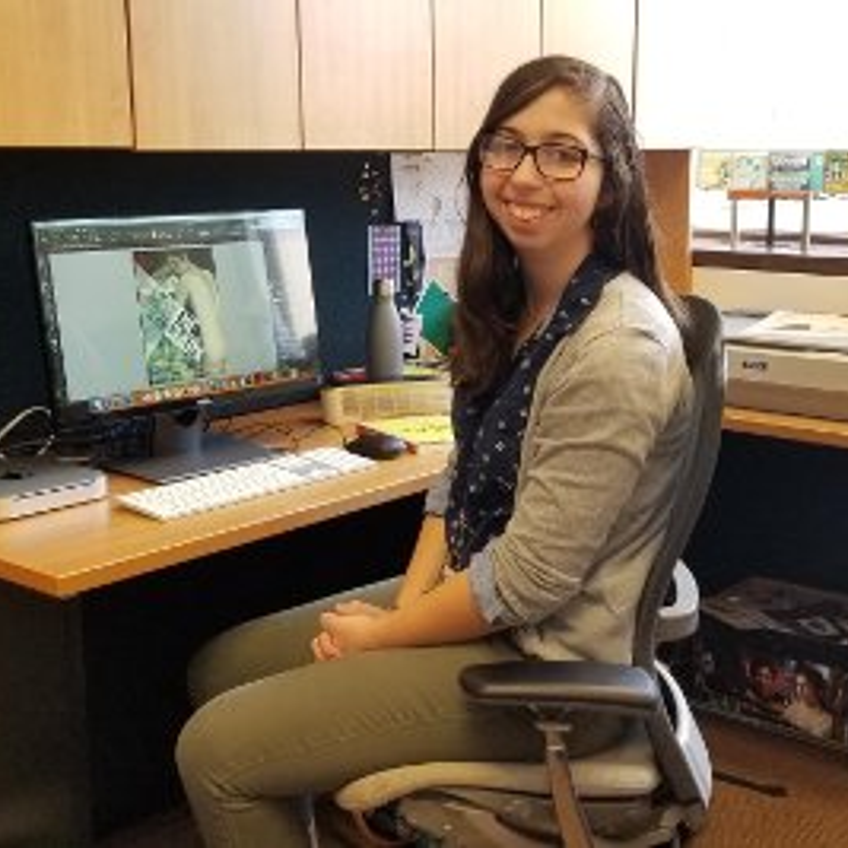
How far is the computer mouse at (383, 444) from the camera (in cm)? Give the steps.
Endpoints: (354, 432), (414, 450)
Physical size ≈ 9.9 cm
Apparent size = √((414 - 354)² + (450 - 432)²) = 63 px
Focal length ≈ 1430 px
Depth = focal length · physical size / apparent size = 1430 · 9.9 / 63 = 224.7 cm
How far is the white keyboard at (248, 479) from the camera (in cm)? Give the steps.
Endpoints: (131, 510), (359, 456)
Physical size ≈ 33.4 cm
Apparent size = √((359 - 131)² + (510 - 456)²) = 234 px
Depth = focal length · physical size / apparent size = 1430 · 33.4 / 234 = 204.1 cm
